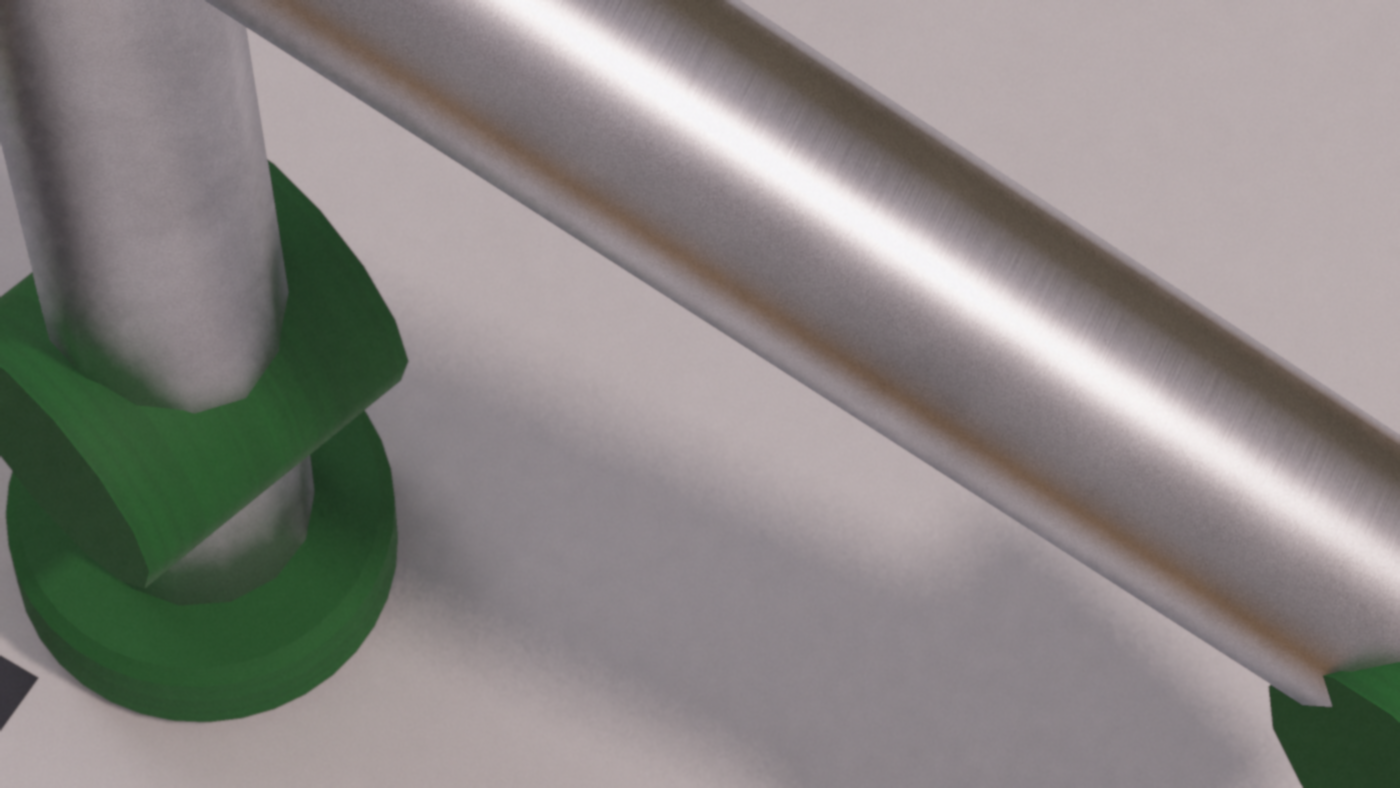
What's the camera depth reading for the point at column 277, row 143 in feet?
5.3 ft

From where the camera stands, is the point at column 811, row 610 or the point at column 511, row 139 closer?
the point at column 511, row 139

Measure the point at column 511, row 139 to the point at column 811, row 610, straight line. Report lengths in feet.
1.3 ft

